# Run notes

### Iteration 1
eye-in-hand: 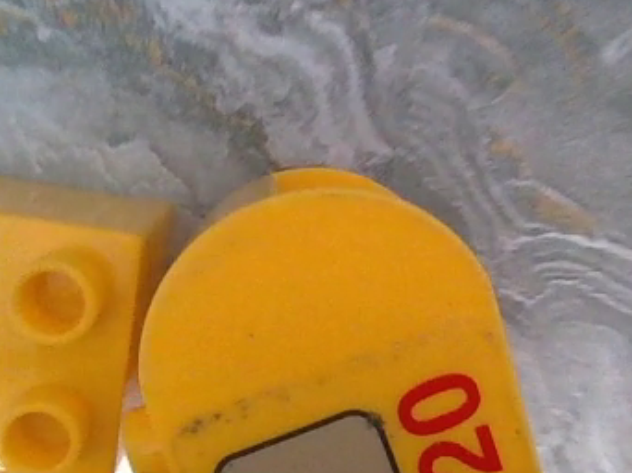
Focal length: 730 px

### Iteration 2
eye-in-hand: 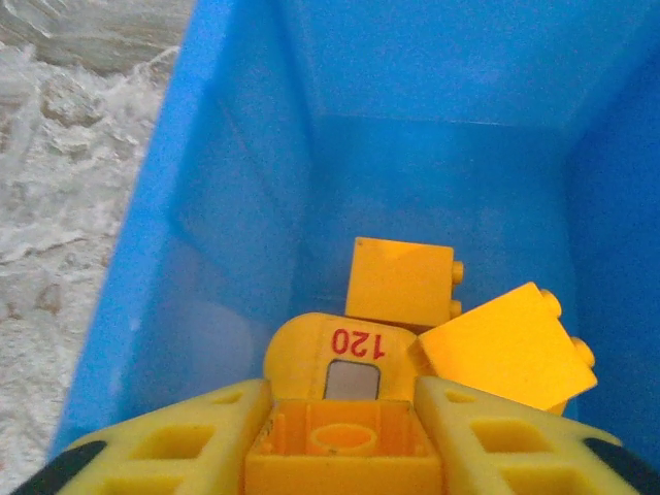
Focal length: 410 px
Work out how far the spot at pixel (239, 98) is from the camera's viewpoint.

roughly 11 cm

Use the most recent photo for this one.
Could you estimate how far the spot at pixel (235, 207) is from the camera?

roughly 12 cm

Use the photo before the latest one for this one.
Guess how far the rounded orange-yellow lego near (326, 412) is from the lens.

roughly 8 cm

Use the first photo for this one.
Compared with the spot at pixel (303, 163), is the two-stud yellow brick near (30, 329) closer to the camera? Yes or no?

yes

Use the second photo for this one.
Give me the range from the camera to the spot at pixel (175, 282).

roughly 9 cm

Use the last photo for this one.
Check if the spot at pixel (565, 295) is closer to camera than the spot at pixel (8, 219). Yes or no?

yes

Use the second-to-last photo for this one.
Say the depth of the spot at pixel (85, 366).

roughly 9 cm

